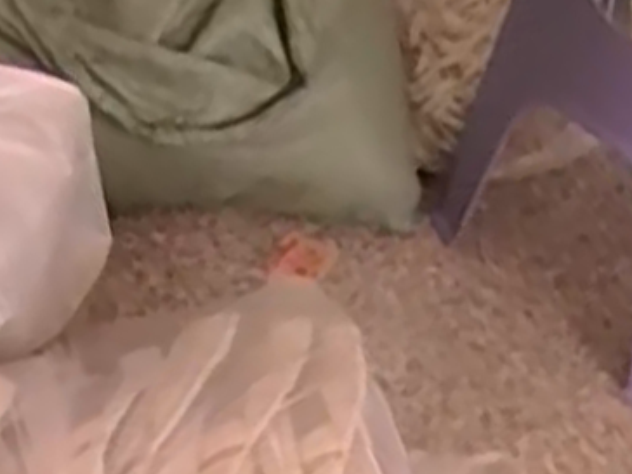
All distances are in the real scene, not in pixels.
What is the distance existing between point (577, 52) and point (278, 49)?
252 mm

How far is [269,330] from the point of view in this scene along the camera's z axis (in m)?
0.885

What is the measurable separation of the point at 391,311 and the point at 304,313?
34.6cm

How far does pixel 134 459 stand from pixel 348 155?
520mm

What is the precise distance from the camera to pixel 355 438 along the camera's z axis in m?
0.827

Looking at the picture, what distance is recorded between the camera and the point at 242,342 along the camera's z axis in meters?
0.876

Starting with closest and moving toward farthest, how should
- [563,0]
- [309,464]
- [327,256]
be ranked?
[309,464], [563,0], [327,256]

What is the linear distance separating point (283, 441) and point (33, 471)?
14.5 centimetres

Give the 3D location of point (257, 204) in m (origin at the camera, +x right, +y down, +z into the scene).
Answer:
(-0.056, -0.032, 1.294)

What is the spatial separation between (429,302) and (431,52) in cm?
24.0

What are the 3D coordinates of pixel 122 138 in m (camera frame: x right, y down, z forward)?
(-0.158, -0.081, 1.103)

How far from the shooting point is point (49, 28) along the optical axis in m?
1.099

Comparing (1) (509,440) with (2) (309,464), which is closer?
(2) (309,464)

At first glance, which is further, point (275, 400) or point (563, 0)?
point (563, 0)

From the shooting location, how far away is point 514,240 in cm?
131.7

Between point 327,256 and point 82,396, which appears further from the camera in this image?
point 327,256

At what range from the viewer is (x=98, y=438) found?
812mm

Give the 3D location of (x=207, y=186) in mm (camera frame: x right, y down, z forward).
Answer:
(-100, -47, 1247)

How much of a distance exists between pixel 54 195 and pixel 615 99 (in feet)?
1.591

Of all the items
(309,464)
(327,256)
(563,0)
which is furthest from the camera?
(327,256)

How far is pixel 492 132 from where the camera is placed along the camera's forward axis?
1207mm

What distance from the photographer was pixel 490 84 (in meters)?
1.208

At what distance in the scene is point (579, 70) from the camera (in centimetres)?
112.7
